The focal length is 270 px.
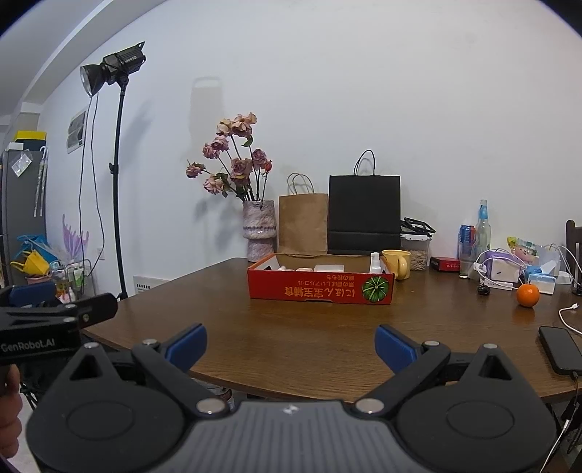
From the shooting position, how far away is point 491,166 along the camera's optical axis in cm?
80.0

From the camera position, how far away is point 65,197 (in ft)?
5.484

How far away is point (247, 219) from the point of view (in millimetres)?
1035

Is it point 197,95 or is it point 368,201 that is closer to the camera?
point 368,201

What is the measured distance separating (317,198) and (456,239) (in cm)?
57.0

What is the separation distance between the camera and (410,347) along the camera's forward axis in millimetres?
96

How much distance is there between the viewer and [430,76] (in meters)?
0.801

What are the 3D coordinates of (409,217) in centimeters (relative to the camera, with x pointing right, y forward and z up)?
(44.5, 95.8, 17.1)

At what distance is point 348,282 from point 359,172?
0.580 metres

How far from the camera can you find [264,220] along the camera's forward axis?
1029 millimetres

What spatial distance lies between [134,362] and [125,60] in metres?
1.377

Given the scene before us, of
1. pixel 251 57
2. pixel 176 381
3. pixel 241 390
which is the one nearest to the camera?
pixel 176 381

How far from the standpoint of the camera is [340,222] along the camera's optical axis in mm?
939

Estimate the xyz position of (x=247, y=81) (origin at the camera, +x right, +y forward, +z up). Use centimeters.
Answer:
(-20.6, 104.1, 83.7)

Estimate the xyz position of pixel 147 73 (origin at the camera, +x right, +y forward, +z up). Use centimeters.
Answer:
(-90.3, 120.2, 118.1)

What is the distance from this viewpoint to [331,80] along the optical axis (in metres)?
0.934

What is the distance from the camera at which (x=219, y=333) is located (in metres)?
0.454

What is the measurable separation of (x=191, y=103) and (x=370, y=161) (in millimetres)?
939

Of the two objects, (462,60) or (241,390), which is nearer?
(241,390)

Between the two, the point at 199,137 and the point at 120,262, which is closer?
the point at 120,262

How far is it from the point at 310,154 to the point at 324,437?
3.583 ft

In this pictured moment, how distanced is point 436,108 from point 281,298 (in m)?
0.928

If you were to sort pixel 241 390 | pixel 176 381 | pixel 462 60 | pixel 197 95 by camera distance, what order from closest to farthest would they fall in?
pixel 176 381
pixel 241 390
pixel 462 60
pixel 197 95
